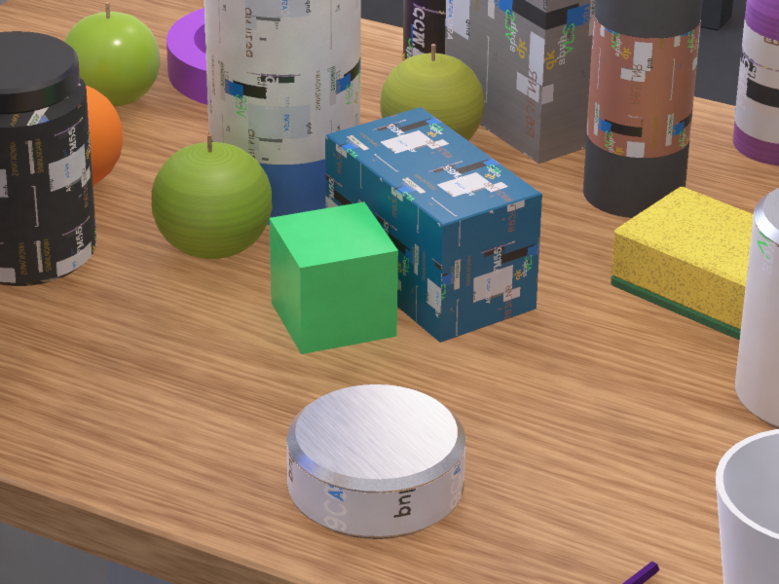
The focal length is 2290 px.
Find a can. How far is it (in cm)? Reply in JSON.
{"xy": [376, 461], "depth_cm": 106.6}
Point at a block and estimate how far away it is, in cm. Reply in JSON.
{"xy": [333, 277], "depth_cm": 118.6}
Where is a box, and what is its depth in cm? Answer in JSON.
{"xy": [442, 219], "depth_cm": 118.0}
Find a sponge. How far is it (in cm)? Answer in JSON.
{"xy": [687, 258], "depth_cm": 122.1}
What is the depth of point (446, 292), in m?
1.199
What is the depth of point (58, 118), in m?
1.210
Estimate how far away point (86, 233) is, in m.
1.262
